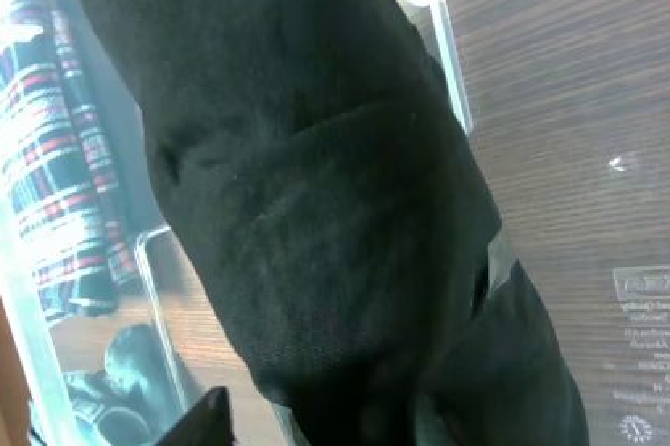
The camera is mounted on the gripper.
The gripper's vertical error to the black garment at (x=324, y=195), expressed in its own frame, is 36mm up.
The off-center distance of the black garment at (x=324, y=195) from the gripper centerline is 2mm to the left.
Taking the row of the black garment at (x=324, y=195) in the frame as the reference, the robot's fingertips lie below it.
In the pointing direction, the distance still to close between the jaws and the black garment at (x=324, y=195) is 15mm.
